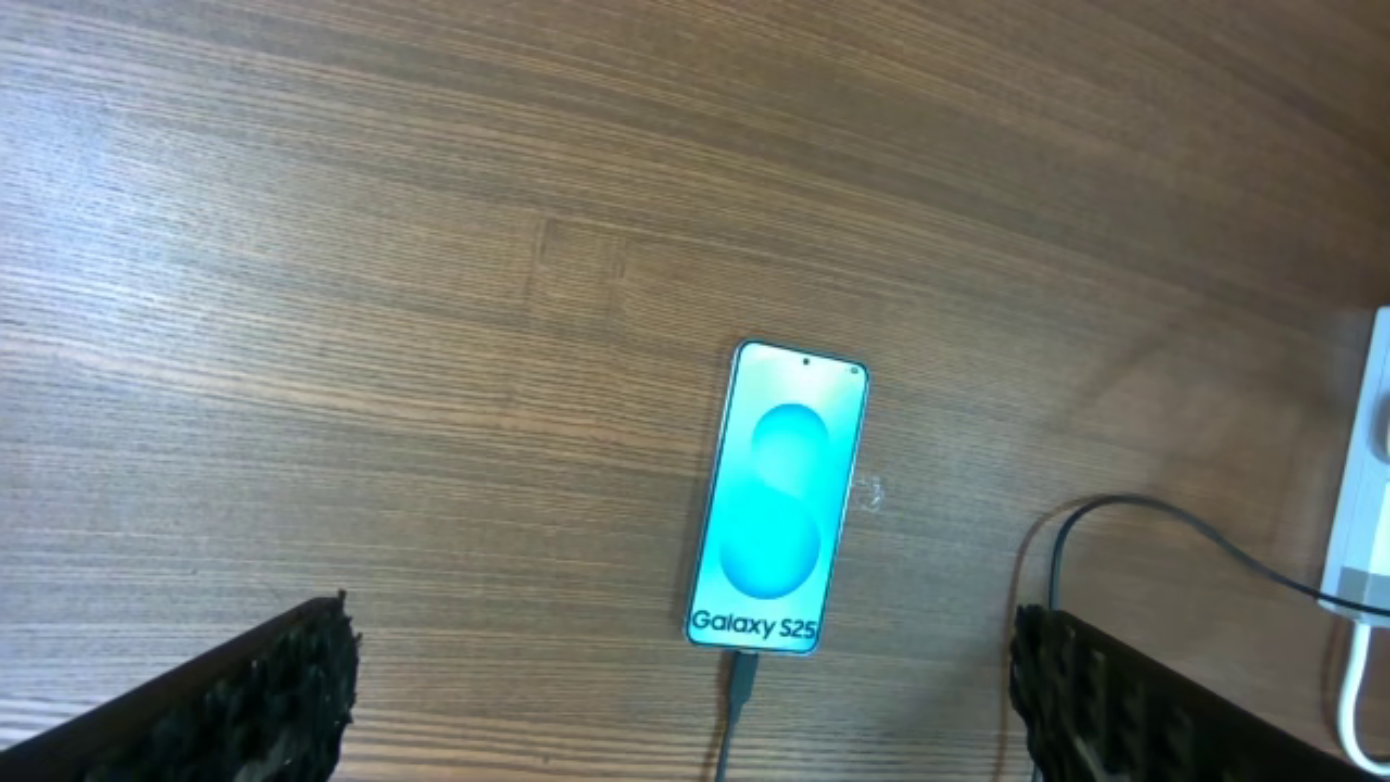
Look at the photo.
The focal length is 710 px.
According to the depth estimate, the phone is 34.0 cm from the camera.
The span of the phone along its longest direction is 14.5 cm.
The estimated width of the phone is 6.9 cm.
